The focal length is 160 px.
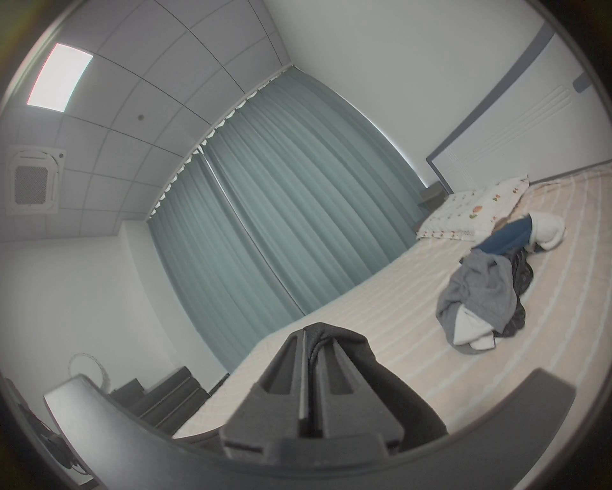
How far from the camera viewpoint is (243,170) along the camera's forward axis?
1.71 meters

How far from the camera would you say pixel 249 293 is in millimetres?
1775

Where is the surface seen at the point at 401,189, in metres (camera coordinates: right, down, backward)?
(0.905, -0.519, -1.374)

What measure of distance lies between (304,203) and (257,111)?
135.3 centimetres

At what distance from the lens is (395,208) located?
4.576 feet

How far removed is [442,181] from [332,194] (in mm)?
949

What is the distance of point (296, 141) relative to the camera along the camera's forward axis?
5.109 ft

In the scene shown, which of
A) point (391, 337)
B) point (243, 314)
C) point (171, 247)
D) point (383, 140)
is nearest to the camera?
point (391, 337)

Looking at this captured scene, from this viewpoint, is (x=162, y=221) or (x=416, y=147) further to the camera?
(x=162, y=221)

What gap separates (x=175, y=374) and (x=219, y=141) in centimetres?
301.1

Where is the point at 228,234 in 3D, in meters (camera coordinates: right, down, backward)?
(-0.889, -0.120, -1.795)

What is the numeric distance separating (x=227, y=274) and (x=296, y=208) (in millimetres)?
1113

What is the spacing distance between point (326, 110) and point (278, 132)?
583 mm

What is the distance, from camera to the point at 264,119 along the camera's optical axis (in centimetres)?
162.4

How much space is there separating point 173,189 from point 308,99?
224.3 cm

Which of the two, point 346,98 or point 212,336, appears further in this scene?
point 212,336

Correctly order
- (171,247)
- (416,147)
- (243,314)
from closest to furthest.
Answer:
(416,147) < (243,314) < (171,247)

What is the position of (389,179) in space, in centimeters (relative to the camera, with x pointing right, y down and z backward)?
(79.0, -61.9, -139.2)

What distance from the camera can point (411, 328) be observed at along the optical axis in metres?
0.43

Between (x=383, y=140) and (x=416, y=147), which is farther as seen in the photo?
(x=383, y=140)

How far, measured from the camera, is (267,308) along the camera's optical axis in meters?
1.73

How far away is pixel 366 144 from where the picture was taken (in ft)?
4.64

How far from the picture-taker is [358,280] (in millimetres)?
1502
